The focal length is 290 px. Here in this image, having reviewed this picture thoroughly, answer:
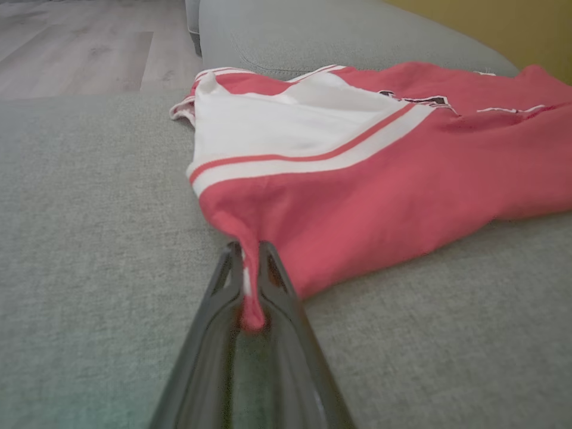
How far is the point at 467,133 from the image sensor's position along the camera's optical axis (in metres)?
0.18

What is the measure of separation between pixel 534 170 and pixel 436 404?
13.4 cm

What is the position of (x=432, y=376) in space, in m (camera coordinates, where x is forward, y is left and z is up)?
(0.089, -0.044, -0.048)

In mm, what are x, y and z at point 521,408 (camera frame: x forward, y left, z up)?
(86, -68, -56)

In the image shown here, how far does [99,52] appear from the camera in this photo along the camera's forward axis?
141.4 cm

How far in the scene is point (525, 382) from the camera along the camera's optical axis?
9.1cm

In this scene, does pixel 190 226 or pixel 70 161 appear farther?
pixel 70 161

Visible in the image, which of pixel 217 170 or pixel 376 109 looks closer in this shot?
pixel 217 170

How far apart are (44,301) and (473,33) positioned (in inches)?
36.58

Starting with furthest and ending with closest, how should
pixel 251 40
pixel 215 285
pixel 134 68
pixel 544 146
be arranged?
pixel 134 68, pixel 251 40, pixel 544 146, pixel 215 285

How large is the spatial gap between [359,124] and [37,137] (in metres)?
0.19

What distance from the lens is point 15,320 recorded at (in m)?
0.08

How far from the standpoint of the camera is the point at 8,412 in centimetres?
6.4

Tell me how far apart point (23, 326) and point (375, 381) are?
110mm

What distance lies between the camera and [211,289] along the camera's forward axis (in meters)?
0.08

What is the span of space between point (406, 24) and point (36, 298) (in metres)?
0.73

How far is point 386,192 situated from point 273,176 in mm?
49

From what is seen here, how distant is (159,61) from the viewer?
1.38 metres

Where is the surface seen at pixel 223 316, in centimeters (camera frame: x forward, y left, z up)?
(7.1, 1.6, -2.6)

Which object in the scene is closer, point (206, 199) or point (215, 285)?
point (215, 285)

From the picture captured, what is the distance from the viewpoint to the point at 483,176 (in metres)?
0.15

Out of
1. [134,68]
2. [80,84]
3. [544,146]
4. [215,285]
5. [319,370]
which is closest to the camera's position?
[319,370]

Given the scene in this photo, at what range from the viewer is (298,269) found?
10.3 cm
